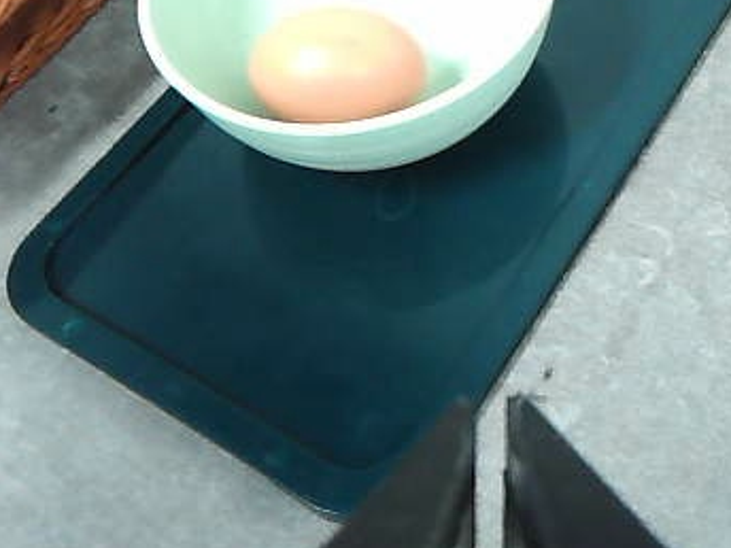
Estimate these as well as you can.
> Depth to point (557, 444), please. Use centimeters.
around 11.0 centimeters
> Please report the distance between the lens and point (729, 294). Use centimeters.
around 28.6 centimeters
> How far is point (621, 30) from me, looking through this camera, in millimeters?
around 335 millimeters
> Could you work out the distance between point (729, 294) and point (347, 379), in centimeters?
around 12.0 centimeters
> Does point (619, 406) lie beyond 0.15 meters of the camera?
yep
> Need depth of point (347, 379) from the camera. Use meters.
around 0.295 meters
